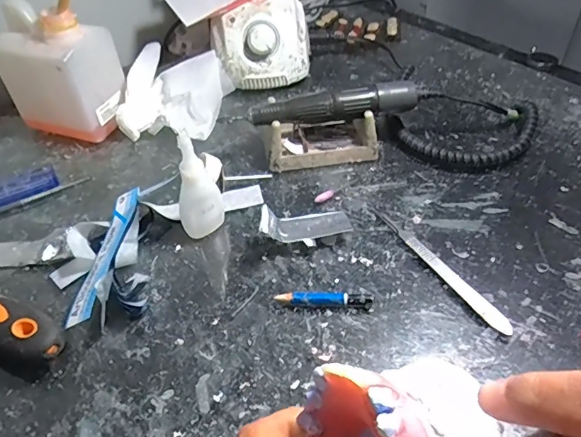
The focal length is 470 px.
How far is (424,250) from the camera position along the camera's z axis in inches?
13.46

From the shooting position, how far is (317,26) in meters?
0.63

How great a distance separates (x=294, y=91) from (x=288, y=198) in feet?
0.58

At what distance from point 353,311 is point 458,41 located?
0.42 m

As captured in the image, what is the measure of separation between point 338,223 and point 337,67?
269 mm

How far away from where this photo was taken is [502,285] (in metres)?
0.32

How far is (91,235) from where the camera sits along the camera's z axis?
36.9cm

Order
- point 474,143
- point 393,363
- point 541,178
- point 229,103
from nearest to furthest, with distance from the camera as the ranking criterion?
1. point 393,363
2. point 541,178
3. point 474,143
4. point 229,103

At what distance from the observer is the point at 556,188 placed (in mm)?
384

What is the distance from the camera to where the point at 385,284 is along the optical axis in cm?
32.5

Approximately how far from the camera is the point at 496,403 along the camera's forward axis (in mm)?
144

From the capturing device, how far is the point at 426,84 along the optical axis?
52.0 cm

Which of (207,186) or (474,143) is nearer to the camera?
(207,186)

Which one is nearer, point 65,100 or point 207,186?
point 207,186

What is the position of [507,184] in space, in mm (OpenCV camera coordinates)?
(181, -28, 393)

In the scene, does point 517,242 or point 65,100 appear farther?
point 65,100

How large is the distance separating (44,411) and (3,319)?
0.06 m

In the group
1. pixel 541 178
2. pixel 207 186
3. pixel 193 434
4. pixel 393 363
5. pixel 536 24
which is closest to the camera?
pixel 193 434

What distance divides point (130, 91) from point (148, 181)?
0.10m

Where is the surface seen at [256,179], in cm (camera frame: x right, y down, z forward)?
(-3.0, -3.4, 41.0)

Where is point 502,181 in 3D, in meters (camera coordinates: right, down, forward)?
(0.178, -0.031, 0.395)

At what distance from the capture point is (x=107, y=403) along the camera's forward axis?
27.3cm

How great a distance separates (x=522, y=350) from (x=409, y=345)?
6.7cm
